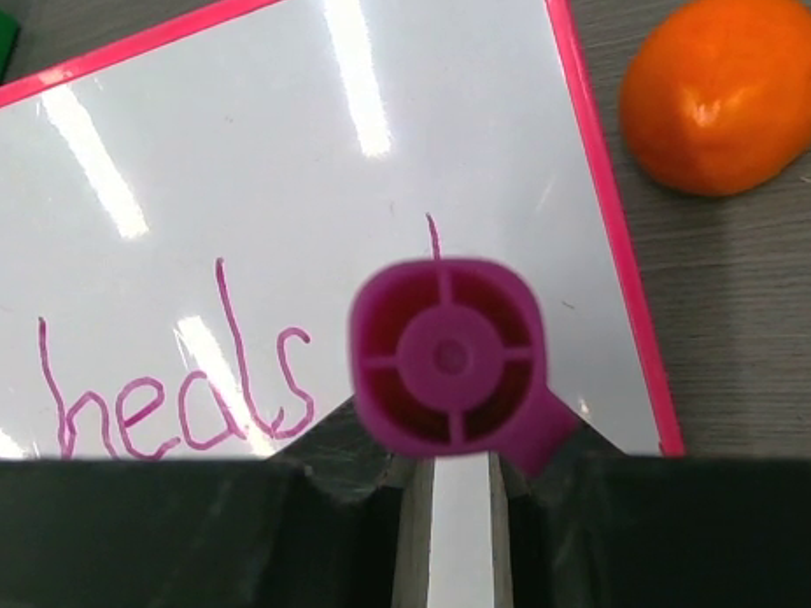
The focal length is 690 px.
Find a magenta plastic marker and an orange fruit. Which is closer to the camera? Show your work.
Magenta plastic marker: pixel (447, 353), depth ≈ 6.9 cm
Orange fruit: pixel (731, 86), depth ≈ 24.4 cm
Compare the depths: 6.9 < 24.4
Closer to the camera: magenta plastic marker
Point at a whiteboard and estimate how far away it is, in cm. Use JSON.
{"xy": [151, 223], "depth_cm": 20.9}
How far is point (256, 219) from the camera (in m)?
0.202
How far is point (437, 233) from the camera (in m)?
0.193
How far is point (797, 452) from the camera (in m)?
0.251
